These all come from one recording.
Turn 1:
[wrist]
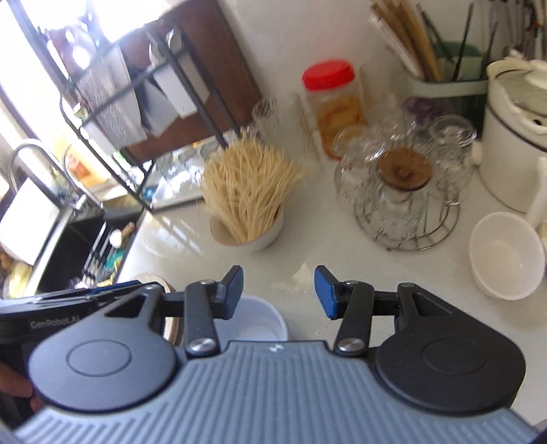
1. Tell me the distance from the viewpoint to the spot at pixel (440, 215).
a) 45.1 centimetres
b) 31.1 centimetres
b)
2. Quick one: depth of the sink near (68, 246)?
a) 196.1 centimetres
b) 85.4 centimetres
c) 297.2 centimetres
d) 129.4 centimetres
b)
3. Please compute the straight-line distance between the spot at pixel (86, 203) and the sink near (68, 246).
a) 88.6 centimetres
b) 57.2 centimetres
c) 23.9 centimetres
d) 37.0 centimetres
d)
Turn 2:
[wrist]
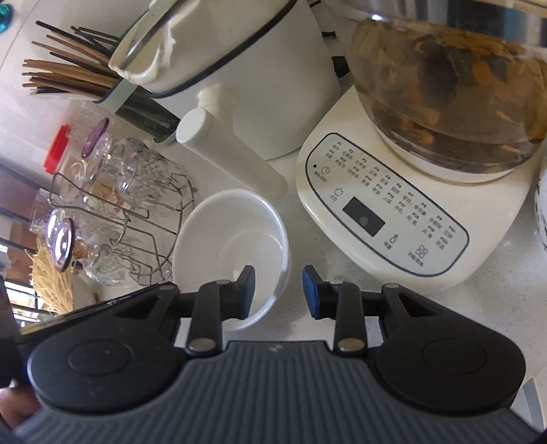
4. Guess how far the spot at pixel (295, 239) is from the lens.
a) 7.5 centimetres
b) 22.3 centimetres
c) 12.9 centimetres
b)
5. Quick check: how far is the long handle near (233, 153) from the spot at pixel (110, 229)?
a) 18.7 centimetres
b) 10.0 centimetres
a)
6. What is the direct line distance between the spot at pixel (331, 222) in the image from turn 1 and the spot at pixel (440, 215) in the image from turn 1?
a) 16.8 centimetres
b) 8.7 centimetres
a)
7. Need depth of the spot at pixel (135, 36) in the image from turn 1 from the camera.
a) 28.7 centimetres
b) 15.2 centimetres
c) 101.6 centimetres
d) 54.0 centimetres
a)
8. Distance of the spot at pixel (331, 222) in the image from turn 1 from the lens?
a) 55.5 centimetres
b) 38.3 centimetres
b)
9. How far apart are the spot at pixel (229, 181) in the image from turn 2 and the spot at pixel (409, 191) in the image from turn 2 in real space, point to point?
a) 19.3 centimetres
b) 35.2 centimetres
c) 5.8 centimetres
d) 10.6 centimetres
a)
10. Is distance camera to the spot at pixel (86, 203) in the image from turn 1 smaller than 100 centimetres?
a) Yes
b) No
a)
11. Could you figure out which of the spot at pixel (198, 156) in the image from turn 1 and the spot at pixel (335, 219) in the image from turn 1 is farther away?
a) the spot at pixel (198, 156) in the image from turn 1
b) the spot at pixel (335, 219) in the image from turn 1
a)
